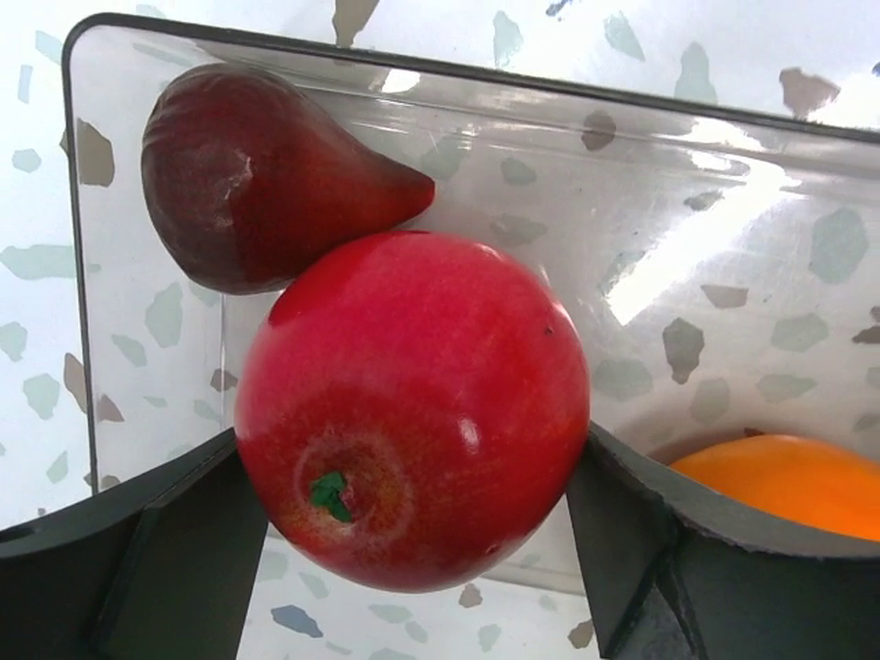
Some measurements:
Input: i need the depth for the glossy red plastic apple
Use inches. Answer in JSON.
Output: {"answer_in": 3.6}
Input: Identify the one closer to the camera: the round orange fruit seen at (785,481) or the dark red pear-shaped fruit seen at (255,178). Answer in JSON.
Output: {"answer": "dark red pear-shaped fruit"}
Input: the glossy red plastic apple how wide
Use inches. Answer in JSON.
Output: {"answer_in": 2.7}
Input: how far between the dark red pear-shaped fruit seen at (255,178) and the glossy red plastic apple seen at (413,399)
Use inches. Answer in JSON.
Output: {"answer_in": 2.2}
